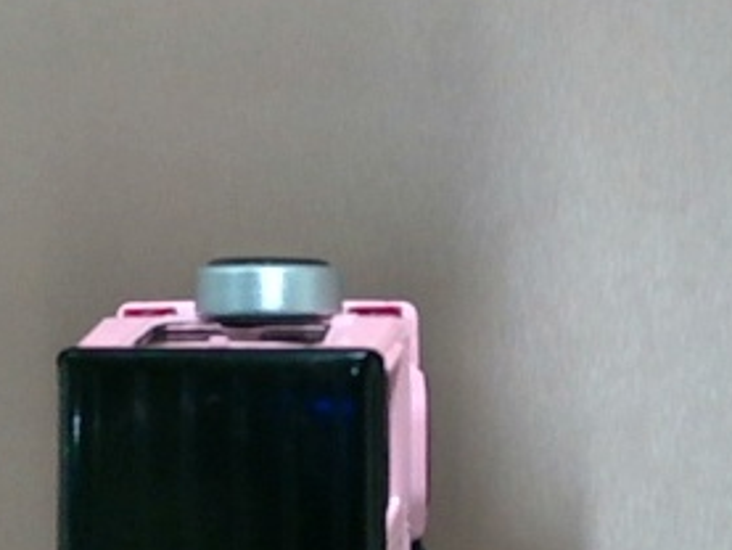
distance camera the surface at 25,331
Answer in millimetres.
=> 179 mm
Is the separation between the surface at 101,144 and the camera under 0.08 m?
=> no
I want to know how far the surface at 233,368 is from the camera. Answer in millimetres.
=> 122 mm
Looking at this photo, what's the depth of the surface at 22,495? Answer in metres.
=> 0.178 m
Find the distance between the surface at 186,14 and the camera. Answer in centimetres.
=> 17.9 cm
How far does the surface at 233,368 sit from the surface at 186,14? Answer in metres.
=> 0.082 m
